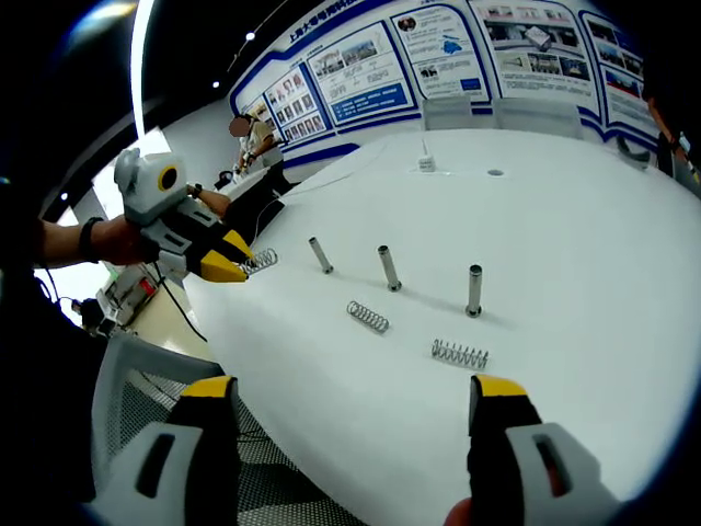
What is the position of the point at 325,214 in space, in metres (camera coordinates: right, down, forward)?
(-0.067, -0.130, 0.513)

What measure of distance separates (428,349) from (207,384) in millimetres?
182

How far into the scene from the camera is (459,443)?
0.12 m

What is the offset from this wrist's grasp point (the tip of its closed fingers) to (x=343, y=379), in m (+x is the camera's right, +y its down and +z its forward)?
(-0.015, 0.043, 0.080)

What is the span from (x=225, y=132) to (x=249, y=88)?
113.9 centimetres

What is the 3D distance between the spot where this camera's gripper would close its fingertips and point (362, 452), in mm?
88

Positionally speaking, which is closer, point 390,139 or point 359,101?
point 390,139

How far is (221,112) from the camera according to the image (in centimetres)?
327.2

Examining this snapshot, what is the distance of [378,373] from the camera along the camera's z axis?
0.20m

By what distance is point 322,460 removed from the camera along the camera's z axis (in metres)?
0.15

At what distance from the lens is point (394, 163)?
64.3 centimetres

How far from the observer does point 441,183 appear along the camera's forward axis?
445 millimetres

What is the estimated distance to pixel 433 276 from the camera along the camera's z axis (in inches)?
10.45

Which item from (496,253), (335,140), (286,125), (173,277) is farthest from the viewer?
(286,125)

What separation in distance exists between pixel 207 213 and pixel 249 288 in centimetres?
19.8

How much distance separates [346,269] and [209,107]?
203.28 inches

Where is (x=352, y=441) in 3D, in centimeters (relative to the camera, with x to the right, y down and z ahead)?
(-0.3, 14.2, 15.5)

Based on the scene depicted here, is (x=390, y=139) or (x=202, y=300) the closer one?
(x=202, y=300)

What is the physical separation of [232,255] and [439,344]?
225 millimetres

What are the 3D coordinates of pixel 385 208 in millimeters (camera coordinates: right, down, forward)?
(58, -122, 435)

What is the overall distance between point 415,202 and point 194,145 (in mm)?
4740

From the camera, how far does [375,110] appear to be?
6.807 feet

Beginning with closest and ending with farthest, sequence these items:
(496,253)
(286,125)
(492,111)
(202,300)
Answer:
(496,253)
(202,300)
(492,111)
(286,125)

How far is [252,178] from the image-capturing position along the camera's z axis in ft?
6.18

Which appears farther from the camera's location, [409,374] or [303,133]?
[303,133]

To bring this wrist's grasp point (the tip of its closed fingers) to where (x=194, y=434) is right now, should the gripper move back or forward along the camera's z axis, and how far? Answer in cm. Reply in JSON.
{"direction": "back", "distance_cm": 7.4}

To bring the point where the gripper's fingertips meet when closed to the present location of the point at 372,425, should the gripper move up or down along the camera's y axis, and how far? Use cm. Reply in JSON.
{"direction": "down", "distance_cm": 6.8}
